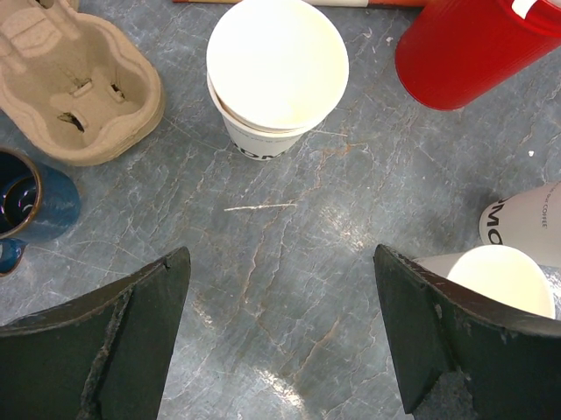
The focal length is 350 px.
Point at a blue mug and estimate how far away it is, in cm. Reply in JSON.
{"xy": [39, 199], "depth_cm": 22.7}
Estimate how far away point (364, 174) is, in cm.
35.0
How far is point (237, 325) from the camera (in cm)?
31.5
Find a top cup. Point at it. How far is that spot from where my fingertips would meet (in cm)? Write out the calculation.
Where the fingertips would meet: pixel (281, 254), depth ≈ 14.9 cm
Top cup: pixel (277, 59), depth ≈ 22.2 cm
Forward = object depth - fingertip depth = 22.2 - 14.9 = 7.3 cm
Right of the fingertips ≈ -0.4 cm
Down from the fingertips ≈ -11.7 cm
Straight-line distance = √(forward² + right² + down²) = √(7.3² + (-0.4)² + (-11.7)²) = 13.8 cm
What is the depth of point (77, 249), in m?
0.301
